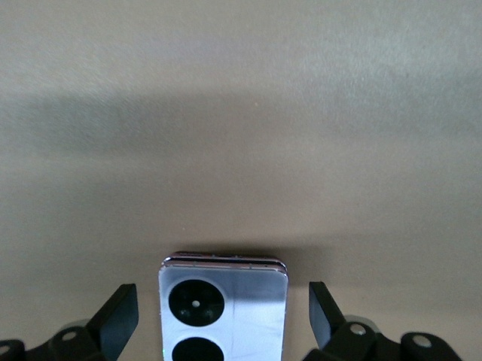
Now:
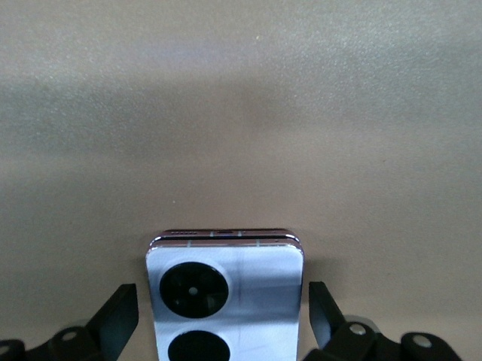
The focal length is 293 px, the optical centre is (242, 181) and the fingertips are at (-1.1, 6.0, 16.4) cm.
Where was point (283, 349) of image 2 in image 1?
[269, 357]
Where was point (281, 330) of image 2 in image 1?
[267, 341]
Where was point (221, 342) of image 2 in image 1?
[216, 348]
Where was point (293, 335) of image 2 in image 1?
[278, 346]
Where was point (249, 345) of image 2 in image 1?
[240, 352]
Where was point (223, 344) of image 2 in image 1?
[218, 351]
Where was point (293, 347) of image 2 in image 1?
[277, 356]
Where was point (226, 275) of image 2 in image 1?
[223, 292]
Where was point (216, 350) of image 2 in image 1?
[212, 355]
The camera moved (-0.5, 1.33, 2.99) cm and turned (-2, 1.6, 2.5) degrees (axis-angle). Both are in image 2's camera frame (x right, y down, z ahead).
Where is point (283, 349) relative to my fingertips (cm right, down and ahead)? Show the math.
Match in image 1: (269, 357)
Lens distortion: small
Corrected for the turn = (269, 357) rotated by (2, -1.6, -2.5) degrees = (268, 342)
Parallax in x = 268 − 283 = -15 px
Pixels from centre = 268 − 242 = 26 px
Depth = (focal length × move right − pixels from centre × move ahead) / parallax = (293 × (-0.5) − 26 × 2.99) / (-15) = (-146.5 − 77.74) / (-15) = -224.24 / (-15) = 14.9 cm
Right of the camera = (x − centre x) × depth / focal length = (283 − 242) × 14.9 / 293 = 2.1 cm
Down from the camera = (y − centre y) × depth / focal length = (349 − 181) × 14.9 / 293 = 8.5 cm
Offset = (right, down, depth) − fingertips = (2.1, 8.5, 14.9) − (-1.1, 6.0, 16.4) = (3.2, 2.5, -1.5) cm
Between the fingers? no
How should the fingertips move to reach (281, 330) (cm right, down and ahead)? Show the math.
Match in image 1: (267, 341)
Lens distortion: small
Corrected for the turn = (267, 341) rotated by (2, -1.6, -2.5) degrees = (265, 327)
Parallax in x = 265 − 281 = -16 px
Pixels from centre = 265 − 242 = 23 px
Depth = (focal length × move right − pixels from centre × move ahead) / parallax = (293 × (-0.5) − 23 × 2.99) / (-16) = (-146.5 − 68.77) / (-16) = -215.27 / (-16) = 13.5 cm
Right of the camera = (x − centre x) × depth / focal length = (281 − 242) × 13.5 / 293 = 1.8 cm
Down from the camera = (y − centre y) × depth / focal length = (330 − 181) × 13.5 / 293 = 6.9 cm
Offset = (right, down, depth) − fingertips = (1.8, 6.9, 13.5) − (-1.1, 6.0, 16.4) = (2.9, 0.9, -2.9) cm
Between the fingers? maybe
